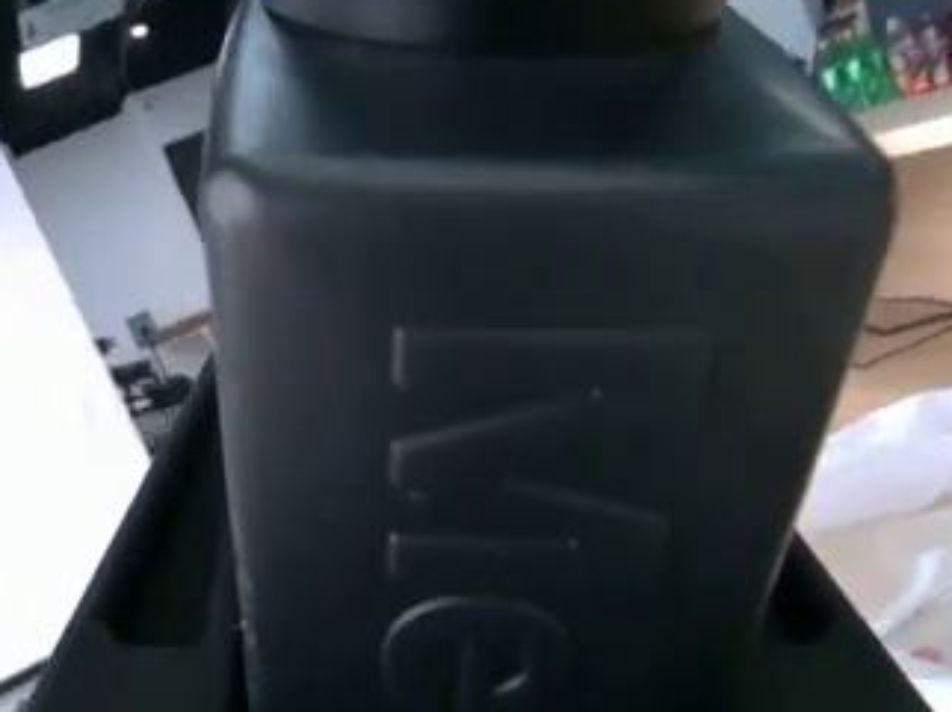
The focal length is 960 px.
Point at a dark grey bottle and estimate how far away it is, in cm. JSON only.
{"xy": [548, 199], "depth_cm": 4.9}
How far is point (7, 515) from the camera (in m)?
3.386
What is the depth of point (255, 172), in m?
0.050
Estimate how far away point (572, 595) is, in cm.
6.3
